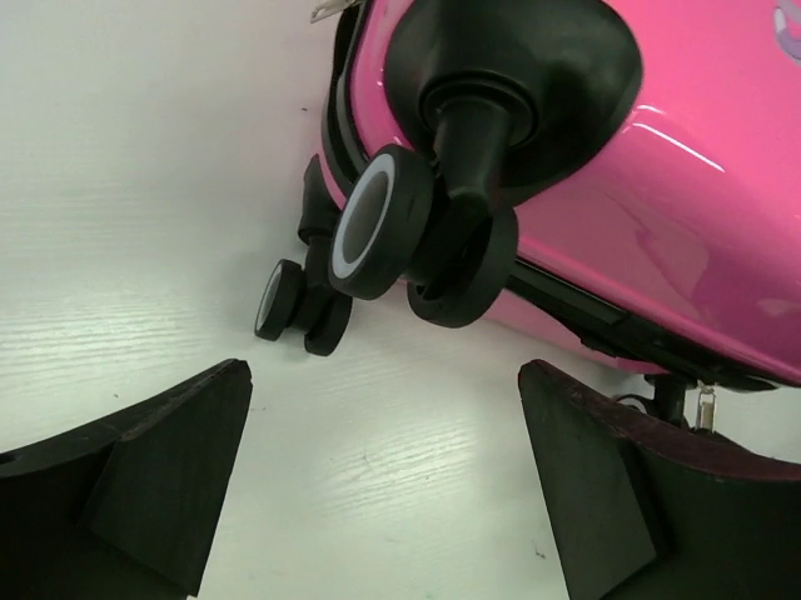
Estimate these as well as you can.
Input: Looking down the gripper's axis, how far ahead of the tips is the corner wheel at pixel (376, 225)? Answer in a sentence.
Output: In the gripper's forward direction, the gap from the tips to the corner wheel at pixel (376, 225) measures 4 cm.
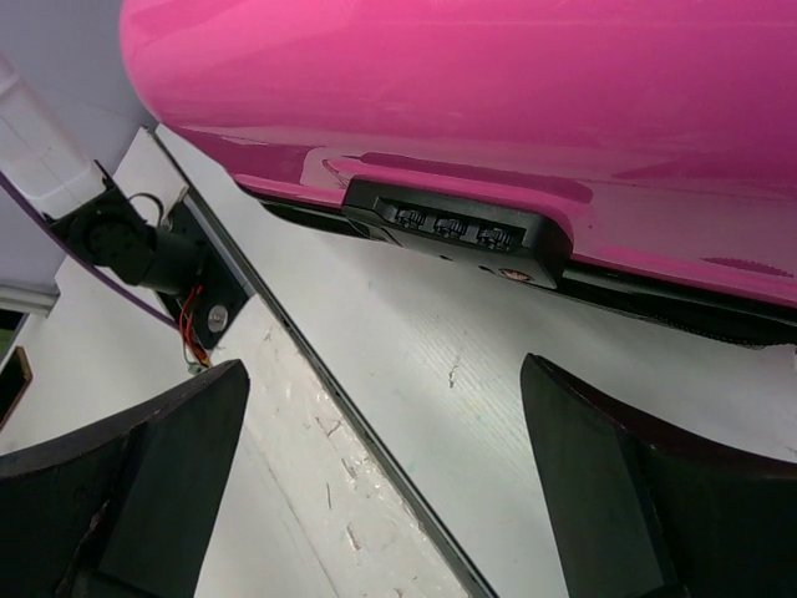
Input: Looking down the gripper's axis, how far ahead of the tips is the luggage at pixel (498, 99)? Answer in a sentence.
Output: In the gripper's forward direction, the gap from the tips to the luggage at pixel (498, 99) measures 4 cm.
